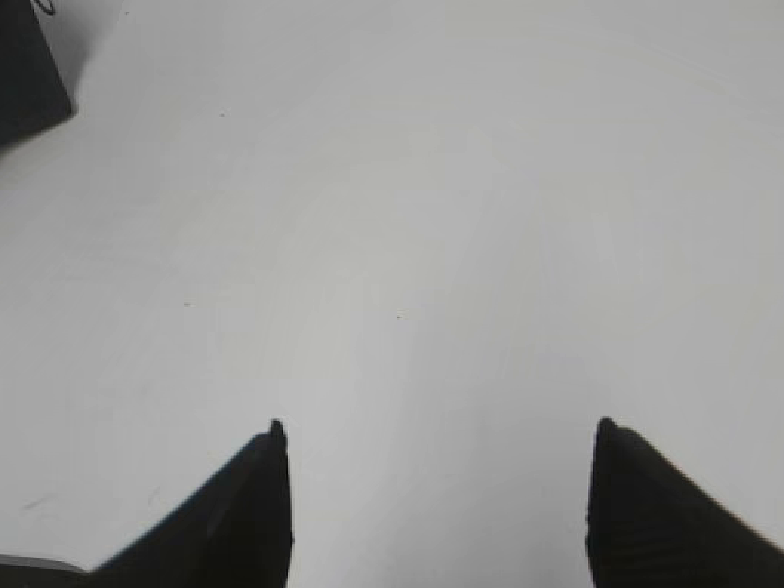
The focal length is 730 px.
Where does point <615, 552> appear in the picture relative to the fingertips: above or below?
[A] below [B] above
[A] below
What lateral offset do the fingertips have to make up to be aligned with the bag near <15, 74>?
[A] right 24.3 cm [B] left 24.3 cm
[B] left 24.3 cm
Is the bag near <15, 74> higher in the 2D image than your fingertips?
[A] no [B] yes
[B] yes
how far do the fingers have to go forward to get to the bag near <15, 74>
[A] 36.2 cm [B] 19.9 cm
[A] 36.2 cm
